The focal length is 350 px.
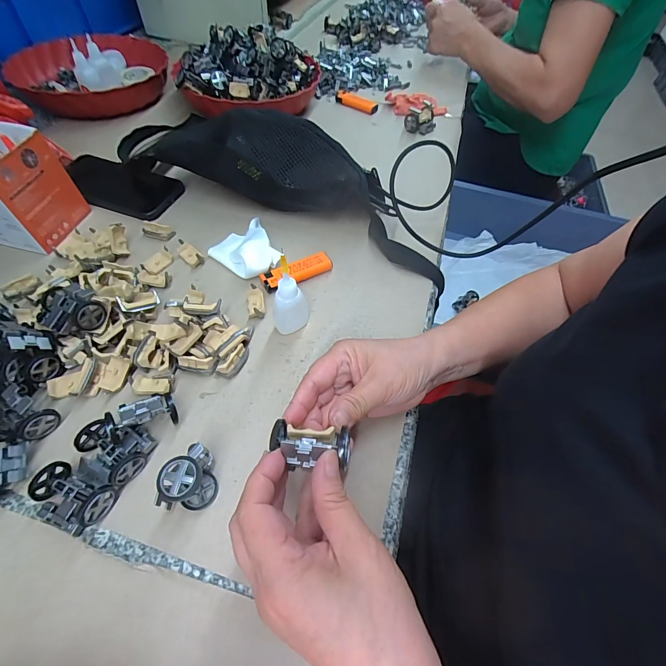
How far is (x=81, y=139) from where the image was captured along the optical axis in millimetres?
538

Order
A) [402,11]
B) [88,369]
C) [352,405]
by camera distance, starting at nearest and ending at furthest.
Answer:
[352,405], [88,369], [402,11]

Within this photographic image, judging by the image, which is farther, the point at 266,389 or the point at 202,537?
the point at 266,389

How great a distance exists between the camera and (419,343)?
28.3cm

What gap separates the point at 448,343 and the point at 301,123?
0.308 metres

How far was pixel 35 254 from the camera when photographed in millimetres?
397

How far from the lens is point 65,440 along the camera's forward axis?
0.285 metres

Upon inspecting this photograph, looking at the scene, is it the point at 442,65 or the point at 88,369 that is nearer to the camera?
the point at 88,369

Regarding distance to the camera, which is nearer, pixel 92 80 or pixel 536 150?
pixel 92 80

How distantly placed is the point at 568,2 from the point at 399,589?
851mm

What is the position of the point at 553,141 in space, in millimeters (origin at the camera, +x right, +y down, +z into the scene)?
(477, -415, 748)

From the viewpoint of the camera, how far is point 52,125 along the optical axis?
0.565 m

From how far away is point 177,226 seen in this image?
17.50 inches

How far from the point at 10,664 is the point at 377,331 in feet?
1.138

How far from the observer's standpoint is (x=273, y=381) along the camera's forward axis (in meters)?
0.319

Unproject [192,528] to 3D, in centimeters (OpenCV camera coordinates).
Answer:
(-10.2, 14.1, 24.9)

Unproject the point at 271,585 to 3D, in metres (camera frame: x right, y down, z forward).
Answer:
(-0.027, 0.111, 0.152)

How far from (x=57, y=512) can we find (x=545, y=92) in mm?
858

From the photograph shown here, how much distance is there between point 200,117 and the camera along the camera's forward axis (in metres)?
0.588

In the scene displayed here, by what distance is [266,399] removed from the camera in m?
0.310

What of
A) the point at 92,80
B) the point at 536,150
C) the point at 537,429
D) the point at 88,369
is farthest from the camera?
the point at 536,150

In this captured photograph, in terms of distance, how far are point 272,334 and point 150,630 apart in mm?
232

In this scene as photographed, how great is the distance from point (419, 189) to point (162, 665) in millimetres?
568
